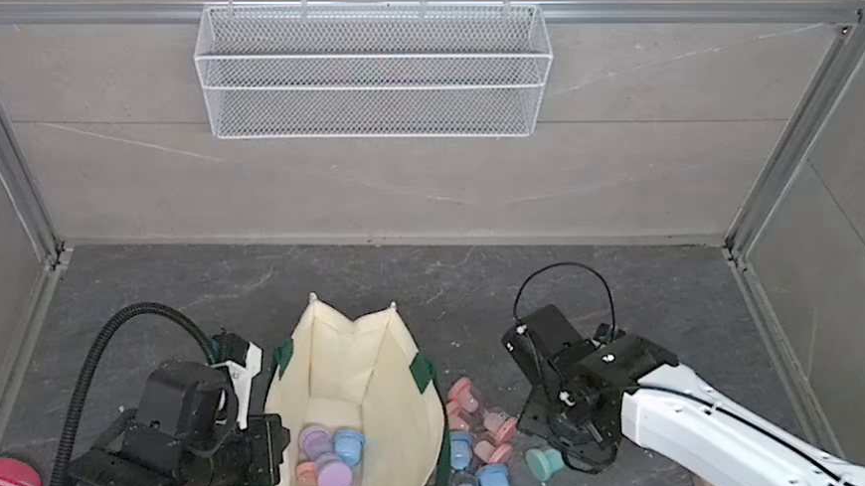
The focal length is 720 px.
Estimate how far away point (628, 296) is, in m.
1.167
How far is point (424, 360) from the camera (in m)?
0.814
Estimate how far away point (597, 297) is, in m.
1.171
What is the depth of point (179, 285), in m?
1.184
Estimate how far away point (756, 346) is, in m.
1.128
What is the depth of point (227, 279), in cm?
118.0
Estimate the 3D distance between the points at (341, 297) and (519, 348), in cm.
49.9
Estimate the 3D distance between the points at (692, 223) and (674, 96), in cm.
29.1
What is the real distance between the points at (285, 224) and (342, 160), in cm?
18.1
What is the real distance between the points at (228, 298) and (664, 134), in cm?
72.1
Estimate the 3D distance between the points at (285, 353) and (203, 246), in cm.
48.2
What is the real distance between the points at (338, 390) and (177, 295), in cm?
35.3
